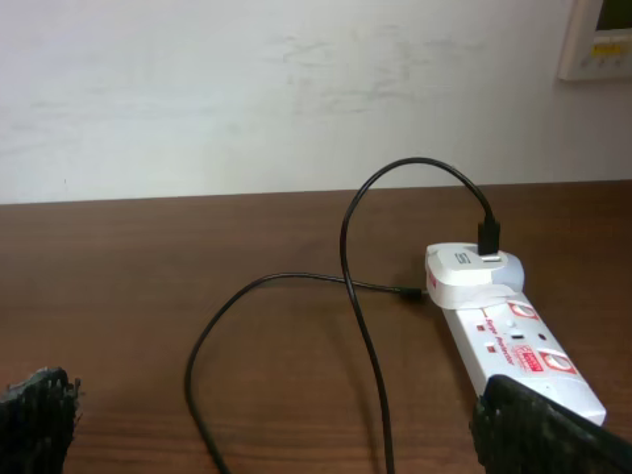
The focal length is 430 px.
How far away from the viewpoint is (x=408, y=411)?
0.974 feet

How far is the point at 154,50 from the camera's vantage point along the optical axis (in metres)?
0.529

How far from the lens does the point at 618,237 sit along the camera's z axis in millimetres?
499

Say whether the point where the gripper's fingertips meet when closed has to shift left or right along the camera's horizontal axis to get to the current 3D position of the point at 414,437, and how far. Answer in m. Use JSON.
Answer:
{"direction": "right", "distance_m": 0.071}

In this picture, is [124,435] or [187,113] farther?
[187,113]

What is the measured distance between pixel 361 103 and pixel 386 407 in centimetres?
40.5

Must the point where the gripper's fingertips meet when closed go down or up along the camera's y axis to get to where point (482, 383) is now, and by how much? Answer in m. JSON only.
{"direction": "down", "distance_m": 0.063}

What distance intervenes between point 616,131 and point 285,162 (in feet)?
1.483

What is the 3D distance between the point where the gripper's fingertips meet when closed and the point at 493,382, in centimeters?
4.6

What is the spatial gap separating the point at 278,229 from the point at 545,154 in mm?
392

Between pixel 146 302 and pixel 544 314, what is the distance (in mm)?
363

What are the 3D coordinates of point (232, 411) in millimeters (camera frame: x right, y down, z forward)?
(-59, 122, 295)

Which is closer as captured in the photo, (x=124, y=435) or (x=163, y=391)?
(x=124, y=435)

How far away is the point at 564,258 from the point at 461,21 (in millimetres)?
305

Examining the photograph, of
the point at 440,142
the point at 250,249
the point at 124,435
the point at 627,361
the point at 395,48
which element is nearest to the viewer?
the point at 124,435

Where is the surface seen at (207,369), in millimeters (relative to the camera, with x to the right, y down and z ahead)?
(-86, 104, 330)

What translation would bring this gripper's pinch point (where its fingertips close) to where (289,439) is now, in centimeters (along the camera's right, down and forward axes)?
(-1.0, 9.7, 18.3)

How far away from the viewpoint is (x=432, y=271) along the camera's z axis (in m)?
0.353

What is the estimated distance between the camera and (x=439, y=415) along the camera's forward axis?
0.294 metres

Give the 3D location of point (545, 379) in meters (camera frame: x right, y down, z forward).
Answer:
(0.146, 0.092, 0.286)

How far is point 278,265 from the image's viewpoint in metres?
0.460

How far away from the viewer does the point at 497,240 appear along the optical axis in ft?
1.157

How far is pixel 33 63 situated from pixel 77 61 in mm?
60

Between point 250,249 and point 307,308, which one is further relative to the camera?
point 250,249

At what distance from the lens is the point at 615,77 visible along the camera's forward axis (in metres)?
0.572

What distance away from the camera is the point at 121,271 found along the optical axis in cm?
45.4

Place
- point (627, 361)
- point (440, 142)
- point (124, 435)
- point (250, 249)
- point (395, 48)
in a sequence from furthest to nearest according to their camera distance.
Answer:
point (440, 142)
point (395, 48)
point (250, 249)
point (627, 361)
point (124, 435)
